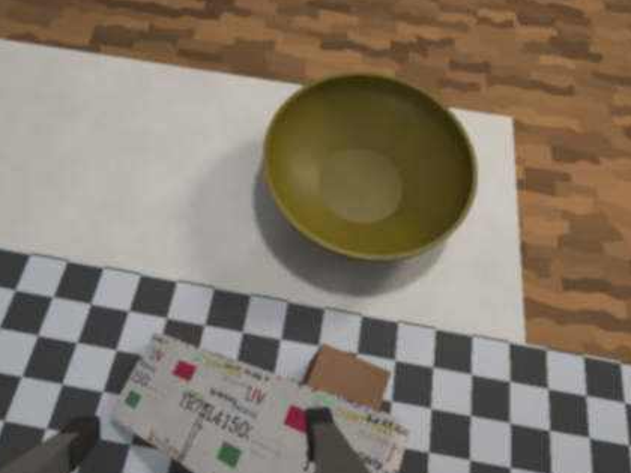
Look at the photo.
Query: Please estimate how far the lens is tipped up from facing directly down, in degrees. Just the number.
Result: 23
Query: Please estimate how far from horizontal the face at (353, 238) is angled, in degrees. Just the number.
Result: 31
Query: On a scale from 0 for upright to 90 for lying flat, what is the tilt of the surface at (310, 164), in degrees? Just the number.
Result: 64
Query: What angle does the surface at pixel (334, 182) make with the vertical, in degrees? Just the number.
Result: 90
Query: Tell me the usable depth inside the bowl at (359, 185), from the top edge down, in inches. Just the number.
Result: 2.0
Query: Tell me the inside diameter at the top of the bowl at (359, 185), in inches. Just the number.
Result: 7.2
